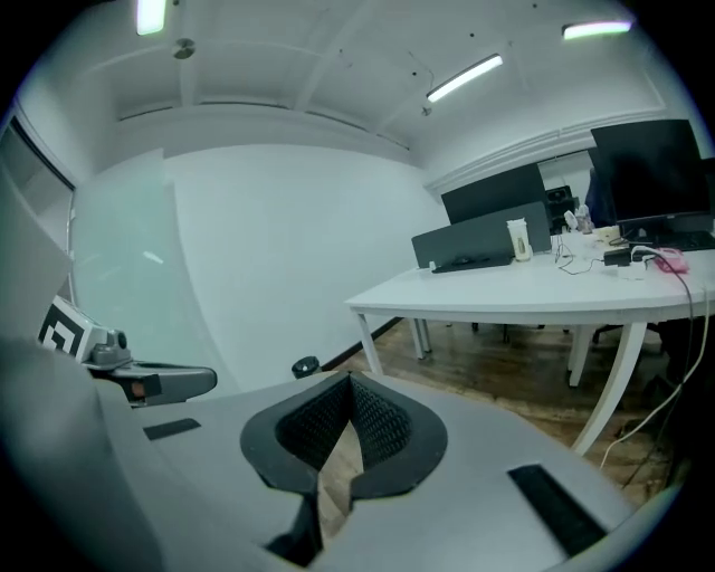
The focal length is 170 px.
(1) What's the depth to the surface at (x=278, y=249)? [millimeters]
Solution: 1408
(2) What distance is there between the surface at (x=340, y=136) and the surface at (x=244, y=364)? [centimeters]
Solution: 295.5
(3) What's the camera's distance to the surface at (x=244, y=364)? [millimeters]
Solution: 1160
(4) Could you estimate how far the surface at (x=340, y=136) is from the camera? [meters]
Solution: 1.943
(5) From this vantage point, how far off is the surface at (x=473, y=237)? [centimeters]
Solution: 82.4
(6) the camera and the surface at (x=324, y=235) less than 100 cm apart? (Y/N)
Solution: N
